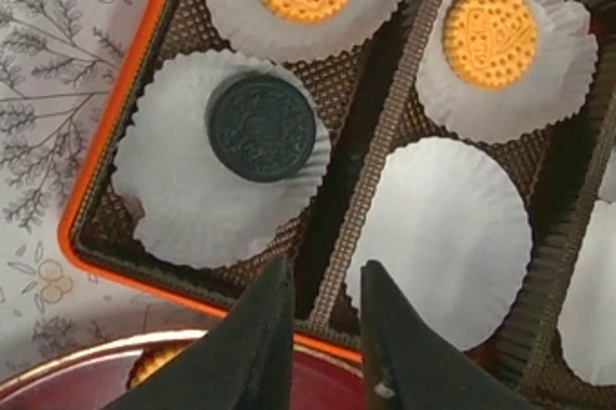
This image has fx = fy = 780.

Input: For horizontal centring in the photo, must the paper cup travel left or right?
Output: Right
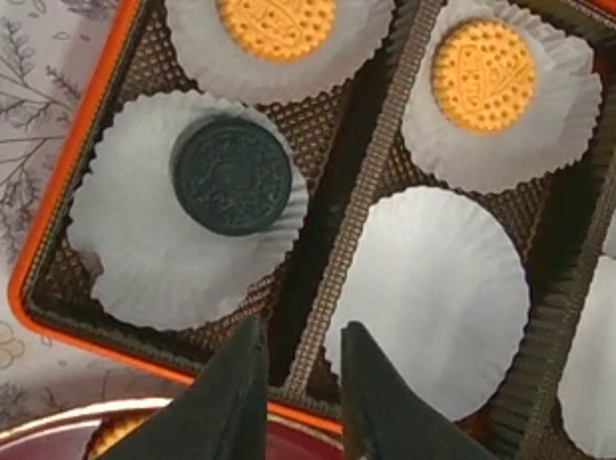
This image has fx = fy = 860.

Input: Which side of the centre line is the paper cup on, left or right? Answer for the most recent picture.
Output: Left
